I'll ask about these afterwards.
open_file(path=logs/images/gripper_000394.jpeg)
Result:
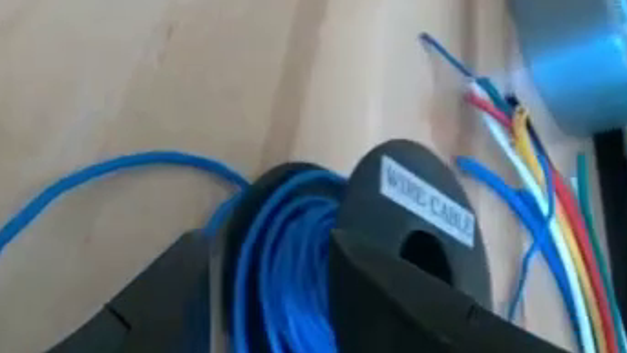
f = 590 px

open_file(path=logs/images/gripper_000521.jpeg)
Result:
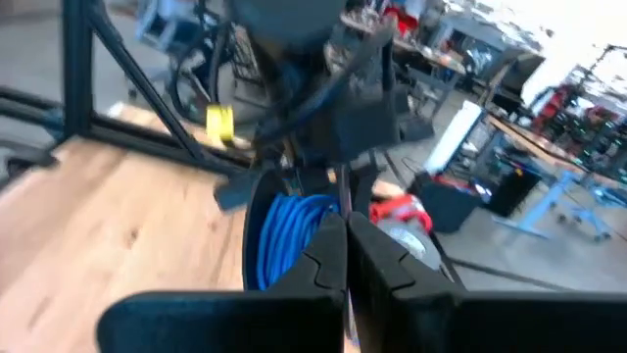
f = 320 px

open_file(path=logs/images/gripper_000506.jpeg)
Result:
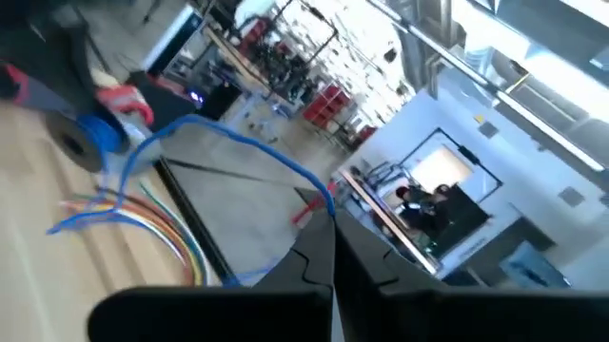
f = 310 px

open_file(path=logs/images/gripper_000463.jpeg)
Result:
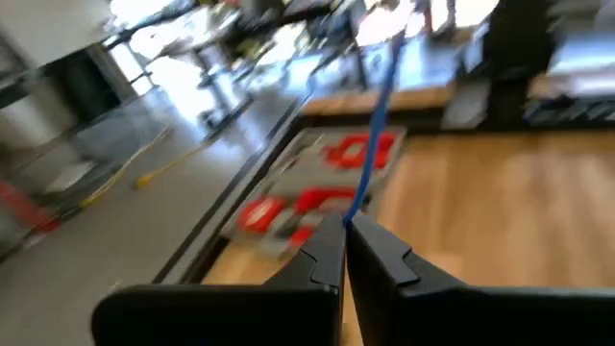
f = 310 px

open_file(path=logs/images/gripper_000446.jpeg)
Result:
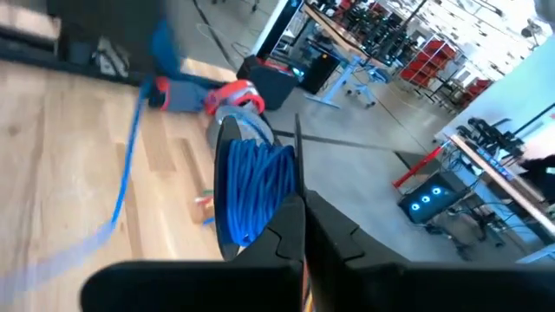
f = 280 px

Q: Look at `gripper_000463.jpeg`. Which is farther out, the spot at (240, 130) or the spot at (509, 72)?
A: The spot at (240, 130).
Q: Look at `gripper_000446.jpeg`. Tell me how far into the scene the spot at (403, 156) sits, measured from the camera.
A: 379.7 cm.
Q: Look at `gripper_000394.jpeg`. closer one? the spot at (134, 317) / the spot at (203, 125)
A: The spot at (134, 317).
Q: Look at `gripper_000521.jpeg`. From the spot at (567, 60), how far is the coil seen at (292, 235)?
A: 429.5 cm.
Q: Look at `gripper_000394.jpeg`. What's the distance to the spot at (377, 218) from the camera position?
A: 13.1 cm.
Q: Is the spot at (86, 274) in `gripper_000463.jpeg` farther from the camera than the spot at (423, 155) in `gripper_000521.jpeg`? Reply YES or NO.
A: NO.
